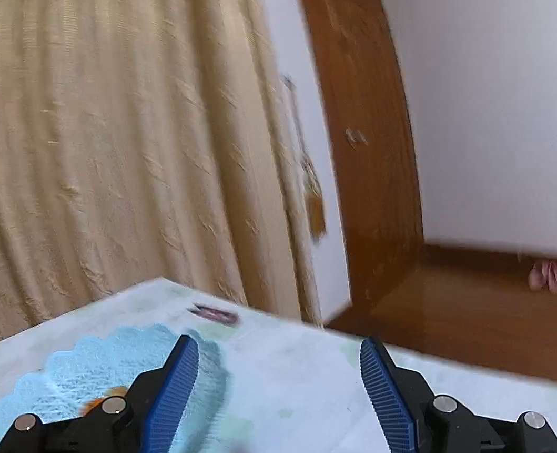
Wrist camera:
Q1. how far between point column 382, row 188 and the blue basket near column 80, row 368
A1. 177.8 centimetres.

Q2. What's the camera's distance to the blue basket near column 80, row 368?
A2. 24.7 centimetres.

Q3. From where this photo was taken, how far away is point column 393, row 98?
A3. 192.7 centimetres.

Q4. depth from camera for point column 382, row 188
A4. 180.2 centimetres.

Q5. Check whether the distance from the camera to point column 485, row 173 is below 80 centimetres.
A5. No.

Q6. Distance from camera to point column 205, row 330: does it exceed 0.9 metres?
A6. No.

